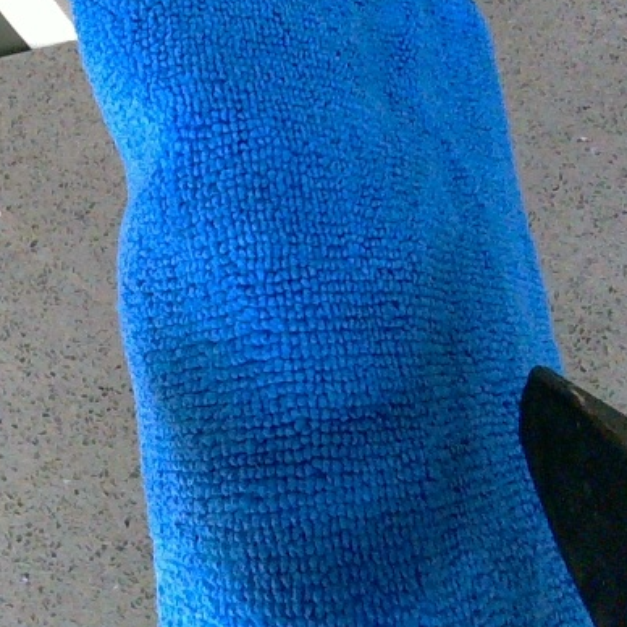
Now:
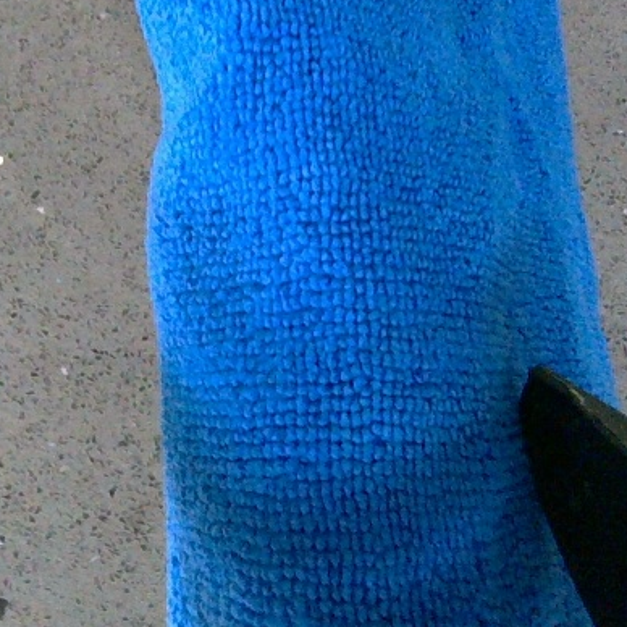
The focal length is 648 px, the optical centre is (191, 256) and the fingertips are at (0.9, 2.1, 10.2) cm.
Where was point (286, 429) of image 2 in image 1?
[239, 469]
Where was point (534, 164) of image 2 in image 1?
[470, 198]
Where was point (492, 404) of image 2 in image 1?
[429, 430]
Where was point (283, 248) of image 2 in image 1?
[228, 309]
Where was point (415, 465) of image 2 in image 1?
[353, 493]
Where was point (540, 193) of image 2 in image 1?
[478, 224]
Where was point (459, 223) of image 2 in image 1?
[386, 270]
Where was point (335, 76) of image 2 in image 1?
[262, 154]
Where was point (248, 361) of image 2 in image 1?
[204, 410]
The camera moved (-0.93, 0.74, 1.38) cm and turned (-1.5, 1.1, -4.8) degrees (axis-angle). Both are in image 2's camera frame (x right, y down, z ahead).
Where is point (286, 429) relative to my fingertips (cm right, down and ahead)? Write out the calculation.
Match in image 1: (239, 469)
Lens distortion: small
Corrected for the turn = (239, 469) rotated by (1.5, -1.1, 4.8) degrees = (209, 453)
Parallax in x = 209 - 286 = -77 px
Pixels from centre = 209 - 191 = 18 px
Depth = (focal length * move right - pixels from centre * move ahead) / parallax = (648 * (-0.93) - 18 * 1.38) / (-77) = (-602.64 - 24.84) / (-77) = -627.48 / (-77) = 8.1 cm
Right of the camera = (x - centre x) * depth / focal length = (286 - 191) * 8.1 / 648 = 1.2 cm
Down from the camera = (y - centre y) * depth / focal length = (429 - 256) * 8.1 / 648 = 2.2 cm
From the fingertips = (right, down, depth) - fingertips = (1.2, 2.2, 8.1) - (0.9, 2.1, 10.2) = (0.3, 0.1, -2.1) cm
Between the fingers? yes
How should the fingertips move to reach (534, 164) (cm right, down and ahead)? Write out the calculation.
Match in image 1: (470, 198)
Lens distortion: small
Corrected for the turn = (470, 198) rotated by (1.5, -1.1, 4.8) degrees = (461, 204)
Parallax in x = 461 - 534 = -73 px
Pixels from centre = 461 - 191 = 270 px
Depth = (focal length * move right - pixels from centre * move ahead) / parallax = (648 * (-0.93) - 270 * 1.38) / (-73) = (-602.64 - 372.6) / (-73) = -975.24 / (-73) = 13.4 cm
Right of the camera = (x - centre x) * depth / focal length = (534 - 191) * 13.4 / 648 = 7.1 cm
Down from the camera = (y - centre y) * depth / focal length = (164 - 256) * 13.4 / 648 = -1.9 cm
From the fingertips = (right, down, depth) - fingertips = (7.1, -1.9, 13.4) - (0.9, 2.1, 10.2) = (6.2, -4.0, 3.2) cm
Between the fingers? no
